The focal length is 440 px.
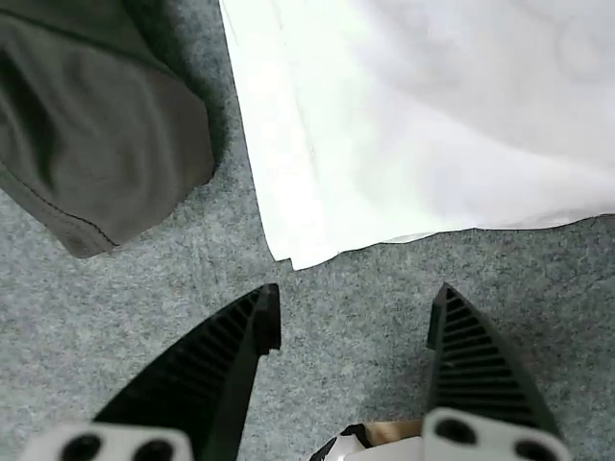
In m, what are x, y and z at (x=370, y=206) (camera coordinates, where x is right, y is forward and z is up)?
(0.033, 0.188, 0.008)

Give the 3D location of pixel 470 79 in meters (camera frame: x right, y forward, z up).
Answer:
(0.068, 0.169, 0.057)

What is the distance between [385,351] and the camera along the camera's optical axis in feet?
0.711

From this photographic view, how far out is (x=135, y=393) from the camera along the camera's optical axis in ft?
0.280

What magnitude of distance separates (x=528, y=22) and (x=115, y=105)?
0.153 meters

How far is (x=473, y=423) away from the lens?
2.96 inches

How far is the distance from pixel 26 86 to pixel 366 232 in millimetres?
138

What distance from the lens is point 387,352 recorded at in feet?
0.712

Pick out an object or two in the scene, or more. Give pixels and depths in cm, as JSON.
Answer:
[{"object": "white shirt", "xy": [432, 115], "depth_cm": 17.5}, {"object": "dark shirt", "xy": [87, 126], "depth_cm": 15.6}]

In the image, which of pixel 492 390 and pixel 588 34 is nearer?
pixel 492 390

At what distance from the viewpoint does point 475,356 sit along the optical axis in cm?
9.5

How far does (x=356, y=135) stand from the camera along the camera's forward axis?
0.593ft

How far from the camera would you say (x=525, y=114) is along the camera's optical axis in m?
0.171

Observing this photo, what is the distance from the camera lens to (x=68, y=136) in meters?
0.157

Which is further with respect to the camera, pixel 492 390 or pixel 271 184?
pixel 271 184

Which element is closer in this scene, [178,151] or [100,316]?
[178,151]

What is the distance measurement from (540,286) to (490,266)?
0.082ft

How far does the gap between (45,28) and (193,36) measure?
0.055 metres
